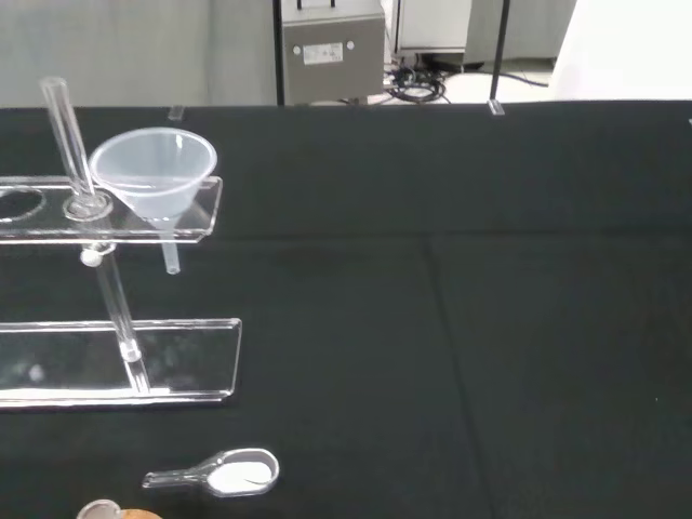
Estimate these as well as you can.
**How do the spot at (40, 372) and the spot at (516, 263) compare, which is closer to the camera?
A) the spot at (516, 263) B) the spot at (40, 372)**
B)

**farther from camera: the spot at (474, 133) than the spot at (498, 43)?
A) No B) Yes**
A)

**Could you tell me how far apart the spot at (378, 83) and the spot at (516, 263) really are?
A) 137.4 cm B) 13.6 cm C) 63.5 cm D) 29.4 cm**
A)

